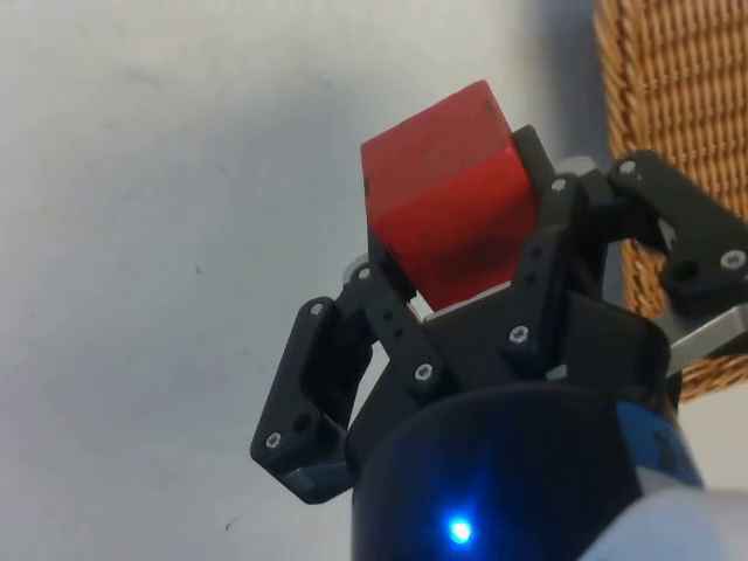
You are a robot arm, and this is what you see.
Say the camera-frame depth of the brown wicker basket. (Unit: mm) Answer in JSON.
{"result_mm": 369}
